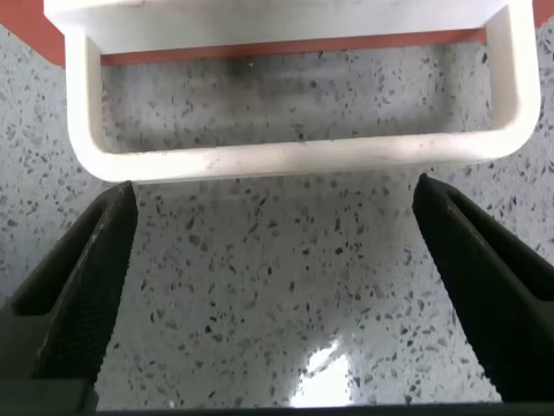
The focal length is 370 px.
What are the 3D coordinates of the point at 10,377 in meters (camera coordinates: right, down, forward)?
(-0.043, 0.028, 0.057)

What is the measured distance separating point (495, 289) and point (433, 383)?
9.2 centimetres

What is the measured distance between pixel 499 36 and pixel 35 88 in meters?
0.182

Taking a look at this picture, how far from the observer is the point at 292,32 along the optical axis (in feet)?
0.444

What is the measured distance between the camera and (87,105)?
0.386 feet

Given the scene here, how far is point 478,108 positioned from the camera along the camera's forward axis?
167 millimetres

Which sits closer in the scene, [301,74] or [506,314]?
[506,314]

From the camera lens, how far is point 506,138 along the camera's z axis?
0.396 feet

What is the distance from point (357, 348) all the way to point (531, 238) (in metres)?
0.087

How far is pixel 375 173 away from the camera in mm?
162

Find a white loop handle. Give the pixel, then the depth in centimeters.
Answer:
[300, 110], 16.2 centimeters

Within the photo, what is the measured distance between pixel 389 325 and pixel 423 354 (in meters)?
0.018

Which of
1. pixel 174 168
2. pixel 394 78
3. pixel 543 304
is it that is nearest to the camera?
pixel 543 304

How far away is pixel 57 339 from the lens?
0.065 m

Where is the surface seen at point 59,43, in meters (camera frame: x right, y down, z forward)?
(-0.079, -0.060, 0.129)

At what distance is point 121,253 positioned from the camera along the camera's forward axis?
0.100m

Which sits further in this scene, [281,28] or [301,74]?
[301,74]

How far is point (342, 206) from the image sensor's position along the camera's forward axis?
16.1cm
